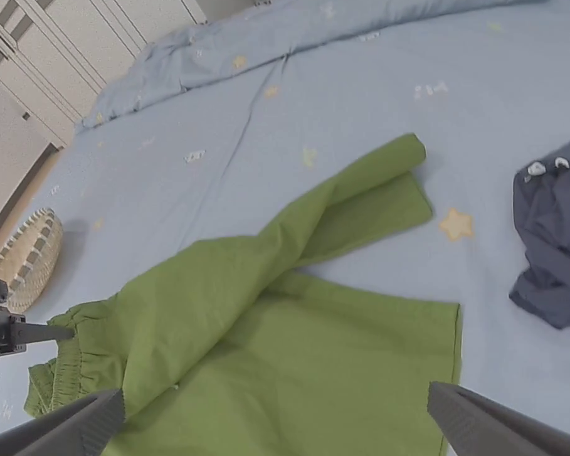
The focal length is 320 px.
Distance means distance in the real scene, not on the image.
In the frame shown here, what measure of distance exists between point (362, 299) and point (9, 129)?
3.876 meters

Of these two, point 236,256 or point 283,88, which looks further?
point 283,88

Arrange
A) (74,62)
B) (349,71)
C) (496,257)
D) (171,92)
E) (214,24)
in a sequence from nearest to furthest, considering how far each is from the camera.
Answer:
1. (496,257)
2. (349,71)
3. (171,92)
4. (214,24)
5. (74,62)

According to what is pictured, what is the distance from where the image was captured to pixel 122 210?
1.903 ft

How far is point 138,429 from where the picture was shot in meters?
0.285

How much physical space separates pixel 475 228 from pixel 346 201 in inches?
5.36

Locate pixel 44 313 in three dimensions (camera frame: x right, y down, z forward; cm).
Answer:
(-44.4, 15.9, 50.0)

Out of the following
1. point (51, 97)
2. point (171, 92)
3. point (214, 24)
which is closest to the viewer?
point (171, 92)

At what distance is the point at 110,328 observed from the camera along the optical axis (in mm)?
360

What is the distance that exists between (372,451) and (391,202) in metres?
0.232

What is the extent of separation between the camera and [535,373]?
19.9cm

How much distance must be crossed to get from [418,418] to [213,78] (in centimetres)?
80.2

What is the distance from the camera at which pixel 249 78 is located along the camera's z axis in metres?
0.693

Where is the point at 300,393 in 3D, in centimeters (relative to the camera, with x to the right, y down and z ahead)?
(1.4, 14.4, 26.4)

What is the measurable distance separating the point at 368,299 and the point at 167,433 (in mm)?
239

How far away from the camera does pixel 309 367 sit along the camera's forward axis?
27.4 centimetres

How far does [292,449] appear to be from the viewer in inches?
9.24

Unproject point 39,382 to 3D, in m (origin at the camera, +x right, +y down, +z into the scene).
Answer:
(-0.313, 0.199, 0.325)

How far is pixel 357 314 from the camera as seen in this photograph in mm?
284

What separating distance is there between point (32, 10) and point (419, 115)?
182.5cm

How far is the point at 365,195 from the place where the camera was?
34.7cm

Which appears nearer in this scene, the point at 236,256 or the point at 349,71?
the point at 236,256
